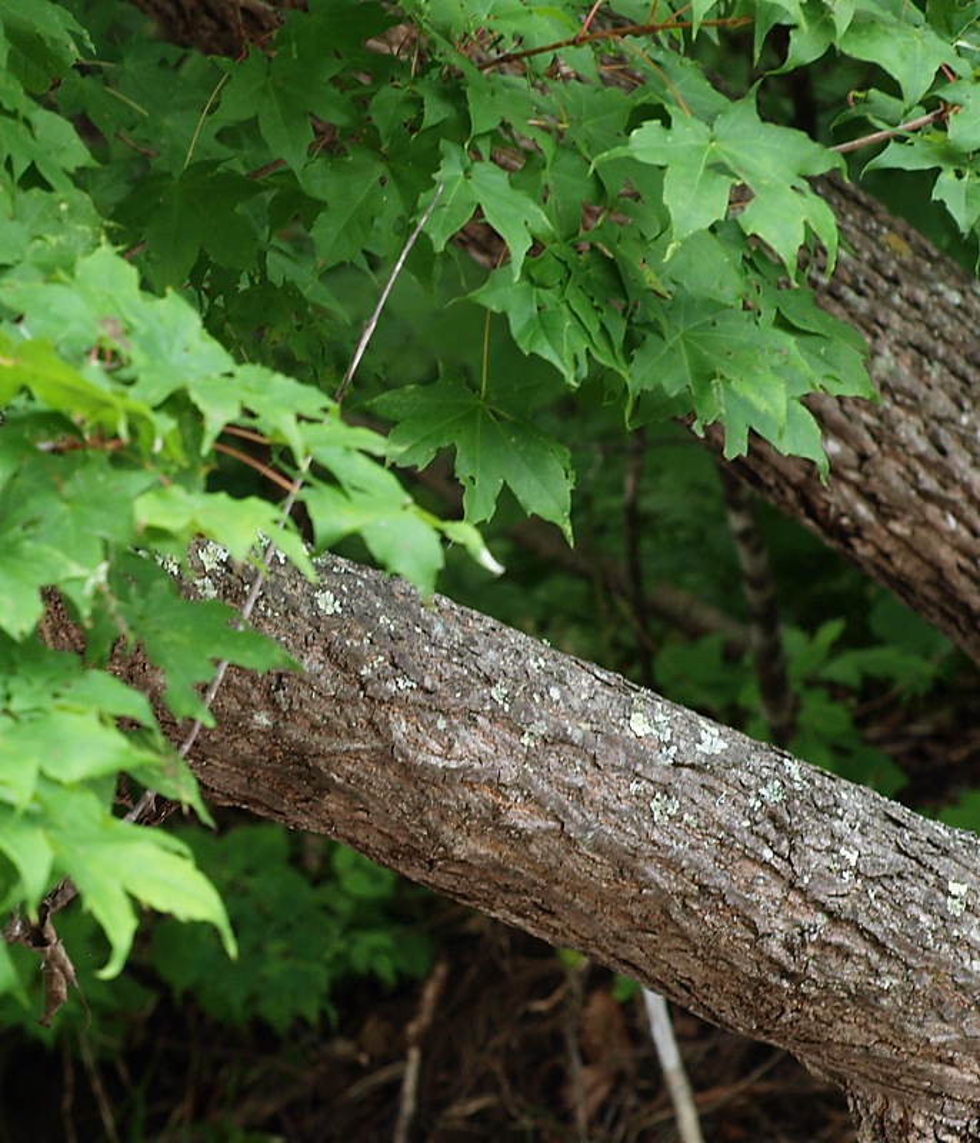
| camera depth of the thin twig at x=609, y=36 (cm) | 106.6 |
